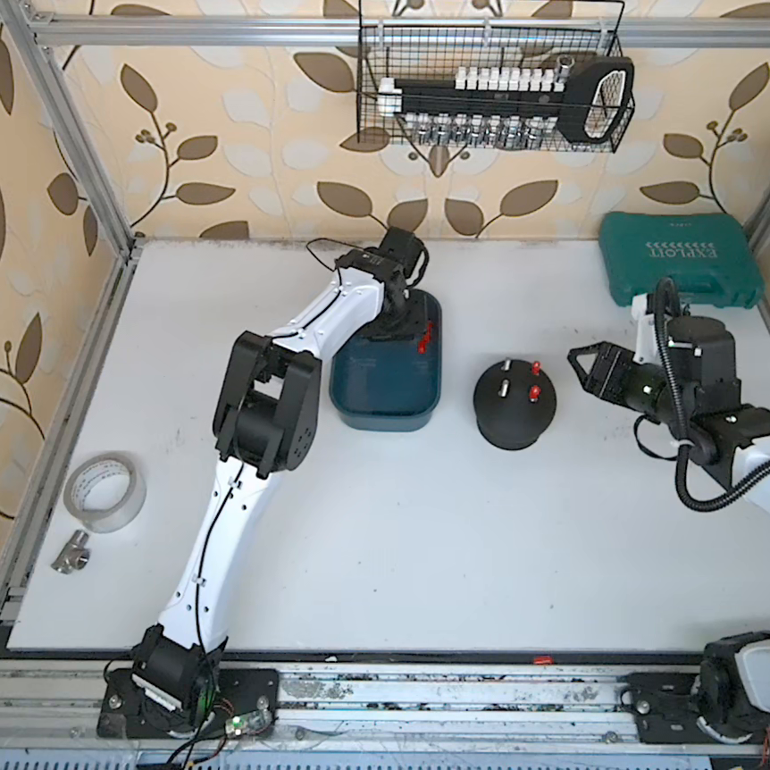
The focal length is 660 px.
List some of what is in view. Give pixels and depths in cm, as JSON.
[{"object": "black dome screw fixture", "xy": [500, 432], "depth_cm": 94.0}, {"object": "black socket set holder", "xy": [592, 98], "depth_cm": 85.3}]
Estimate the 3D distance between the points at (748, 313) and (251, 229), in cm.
89.6
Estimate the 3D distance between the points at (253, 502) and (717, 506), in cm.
43.3
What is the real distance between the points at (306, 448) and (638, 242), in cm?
76.0
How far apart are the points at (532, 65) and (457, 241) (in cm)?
37.4
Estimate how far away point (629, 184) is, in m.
1.166
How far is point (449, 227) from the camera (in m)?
1.251
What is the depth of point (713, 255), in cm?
113.6
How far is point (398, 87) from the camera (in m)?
0.843
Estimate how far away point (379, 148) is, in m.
1.119
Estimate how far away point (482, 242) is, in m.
1.253
